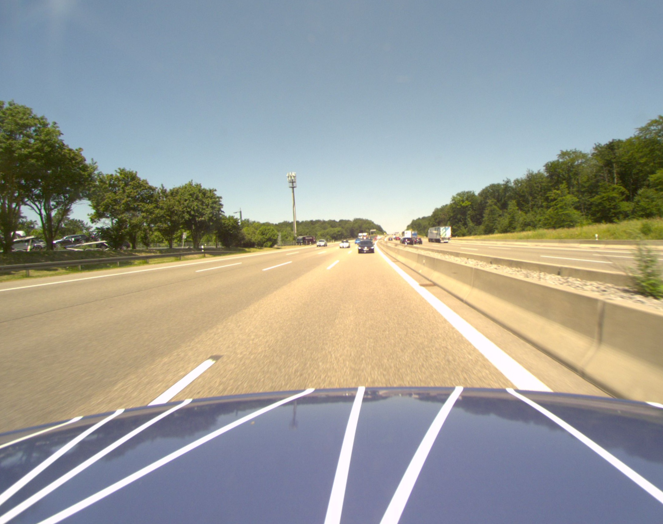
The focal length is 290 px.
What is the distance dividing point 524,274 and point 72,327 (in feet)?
34.7

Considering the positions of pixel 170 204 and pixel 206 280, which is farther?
pixel 170 204

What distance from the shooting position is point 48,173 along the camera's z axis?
25.6 meters

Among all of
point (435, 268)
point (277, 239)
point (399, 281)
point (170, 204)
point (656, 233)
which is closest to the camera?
point (435, 268)

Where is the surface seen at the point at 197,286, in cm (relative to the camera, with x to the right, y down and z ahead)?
(-500, 90, 1177)

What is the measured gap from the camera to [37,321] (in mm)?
7299

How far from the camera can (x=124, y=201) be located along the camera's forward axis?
33.2m

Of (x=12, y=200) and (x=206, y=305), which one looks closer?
(x=206, y=305)

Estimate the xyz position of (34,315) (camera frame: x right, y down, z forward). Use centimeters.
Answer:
(-719, 127, 805)

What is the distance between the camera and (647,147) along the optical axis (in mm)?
56089

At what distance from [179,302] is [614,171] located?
3701 inches

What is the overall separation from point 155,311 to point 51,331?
5.83 ft

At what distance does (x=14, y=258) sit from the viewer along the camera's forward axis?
23.2 m

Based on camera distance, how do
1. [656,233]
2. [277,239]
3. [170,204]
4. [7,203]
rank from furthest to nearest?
1. [277,239]
2. [170,204]
3. [656,233]
4. [7,203]

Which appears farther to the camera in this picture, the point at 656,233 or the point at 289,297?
the point at 656,233

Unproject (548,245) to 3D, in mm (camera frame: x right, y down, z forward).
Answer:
(28435, -2130, 34736)

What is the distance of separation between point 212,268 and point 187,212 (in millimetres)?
25892

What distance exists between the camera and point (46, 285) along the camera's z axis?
551 inches

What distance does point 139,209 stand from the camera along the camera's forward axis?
35.8 meters

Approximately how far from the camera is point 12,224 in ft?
75.2

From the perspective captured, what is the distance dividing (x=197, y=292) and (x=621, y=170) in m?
100

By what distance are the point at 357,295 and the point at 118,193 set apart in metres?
35.7

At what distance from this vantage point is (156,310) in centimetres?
790
